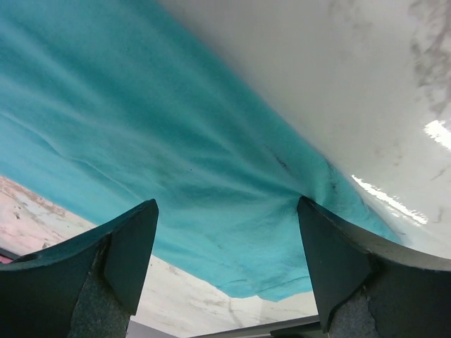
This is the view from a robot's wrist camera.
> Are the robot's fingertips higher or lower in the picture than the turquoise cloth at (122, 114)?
Lower.
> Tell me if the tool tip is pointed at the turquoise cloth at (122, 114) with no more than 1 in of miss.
No.
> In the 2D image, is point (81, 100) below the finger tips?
No.
